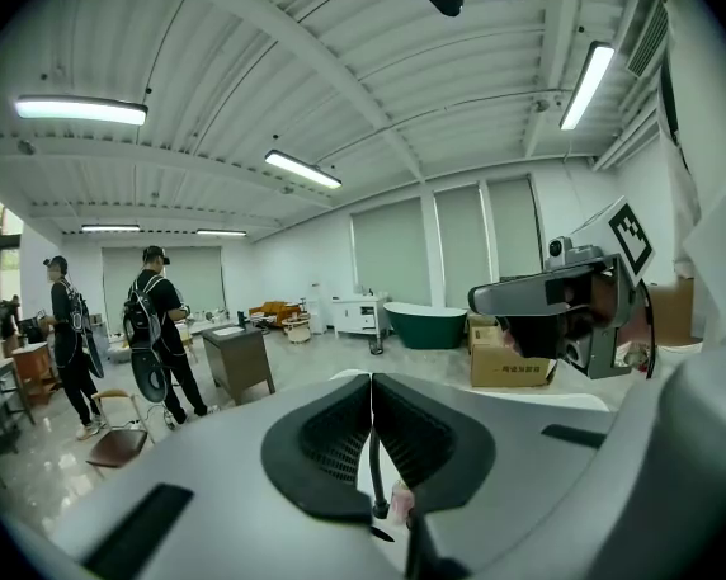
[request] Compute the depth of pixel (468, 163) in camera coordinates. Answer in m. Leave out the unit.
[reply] 2.36
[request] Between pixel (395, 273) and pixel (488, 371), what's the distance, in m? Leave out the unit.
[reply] 2.39
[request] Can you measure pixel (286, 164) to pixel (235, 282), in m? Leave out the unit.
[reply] 4.66
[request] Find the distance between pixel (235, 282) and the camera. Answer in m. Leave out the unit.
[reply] 5.17
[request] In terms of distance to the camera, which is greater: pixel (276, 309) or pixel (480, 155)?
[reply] pixel (276, 309)
